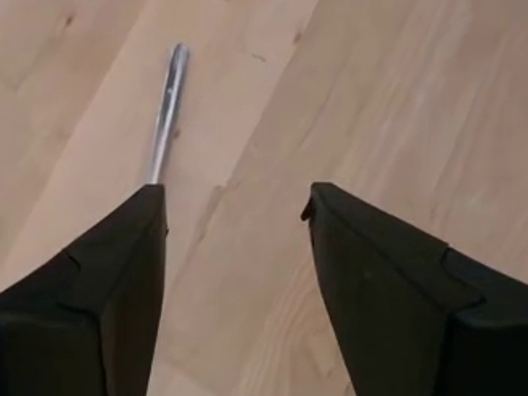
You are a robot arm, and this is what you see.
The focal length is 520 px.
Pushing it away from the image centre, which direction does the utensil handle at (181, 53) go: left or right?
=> left
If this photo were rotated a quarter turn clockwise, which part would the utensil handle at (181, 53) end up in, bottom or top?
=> top
